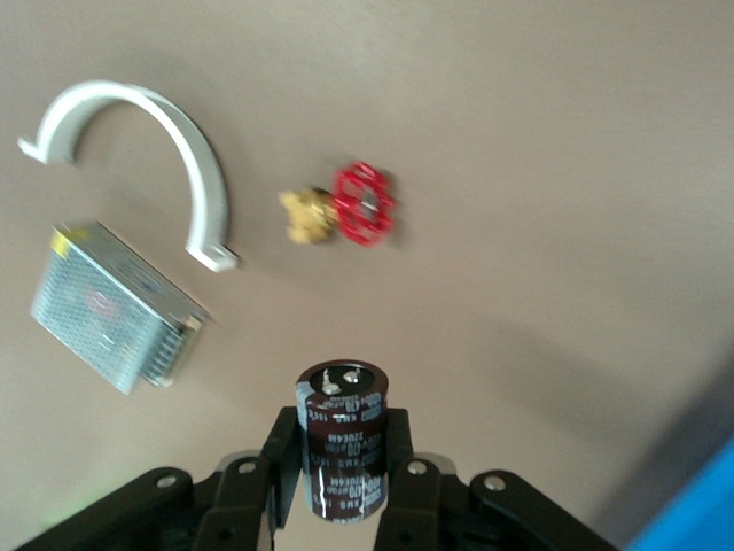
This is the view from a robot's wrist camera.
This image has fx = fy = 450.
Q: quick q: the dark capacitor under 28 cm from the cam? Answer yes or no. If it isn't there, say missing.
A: yes
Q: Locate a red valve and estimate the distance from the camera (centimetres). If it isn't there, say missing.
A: (361, 204), 27 cm
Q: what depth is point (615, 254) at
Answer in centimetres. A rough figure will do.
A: 27
